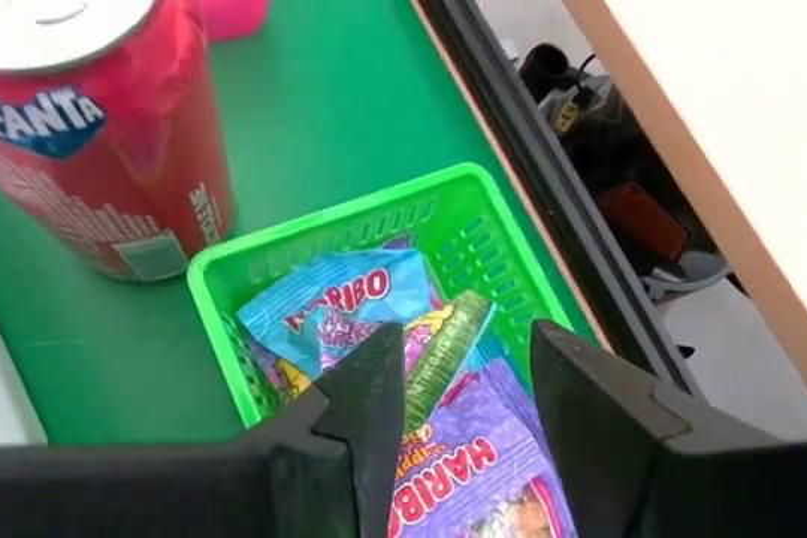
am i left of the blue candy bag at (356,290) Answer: no
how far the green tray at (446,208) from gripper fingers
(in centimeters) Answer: The straight-line distance between the gripper tips and the green tray at (446,208) is 9.7 cm.
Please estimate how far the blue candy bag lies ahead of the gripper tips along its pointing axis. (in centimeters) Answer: The approach depth from the fingertips to the blue candy bag is about 6.6 cm.
